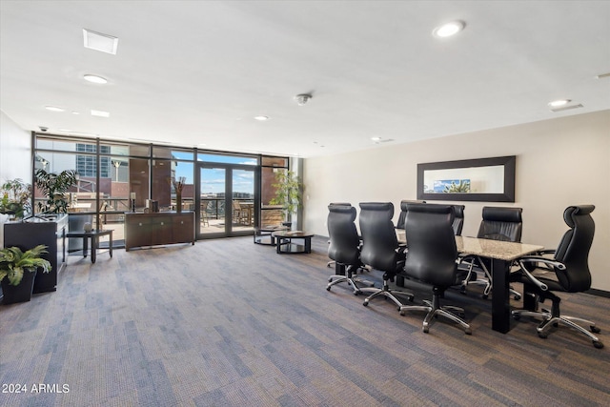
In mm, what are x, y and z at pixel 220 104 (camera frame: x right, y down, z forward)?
(-1079, -1267, 3664)

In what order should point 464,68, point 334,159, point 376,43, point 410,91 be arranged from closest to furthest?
point 376,43 < point 464,68 < point 410,91 < point 334,159

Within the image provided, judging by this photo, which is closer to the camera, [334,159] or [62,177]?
[62,177]

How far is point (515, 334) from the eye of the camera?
2.69m

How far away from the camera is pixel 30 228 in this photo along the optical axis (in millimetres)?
3545

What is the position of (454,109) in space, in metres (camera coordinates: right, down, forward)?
(1.96, -1.24, 3.77)

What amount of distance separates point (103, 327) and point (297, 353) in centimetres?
190

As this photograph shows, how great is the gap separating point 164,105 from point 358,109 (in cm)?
254

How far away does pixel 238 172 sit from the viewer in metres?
8.21

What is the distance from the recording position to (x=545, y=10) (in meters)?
1.73

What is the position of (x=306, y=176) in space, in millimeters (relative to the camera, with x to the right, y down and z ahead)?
(45, -838, 9000)

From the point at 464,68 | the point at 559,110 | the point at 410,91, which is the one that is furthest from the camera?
the point at 559,110

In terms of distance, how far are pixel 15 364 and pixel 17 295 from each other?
166 centimetres

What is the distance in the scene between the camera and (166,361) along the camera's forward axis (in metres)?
2.19

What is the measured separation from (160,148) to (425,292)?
657cm

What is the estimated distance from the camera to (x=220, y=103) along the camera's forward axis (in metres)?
3.62

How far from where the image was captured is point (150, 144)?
6.82 metres

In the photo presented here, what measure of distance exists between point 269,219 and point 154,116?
16.7 feet

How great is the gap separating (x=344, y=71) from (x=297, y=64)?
1.47 feet

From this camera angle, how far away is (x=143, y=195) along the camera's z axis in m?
6.94

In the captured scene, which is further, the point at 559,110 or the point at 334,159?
the point at 334,159

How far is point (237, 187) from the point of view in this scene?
325 inches

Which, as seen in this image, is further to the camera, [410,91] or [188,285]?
[188,285]
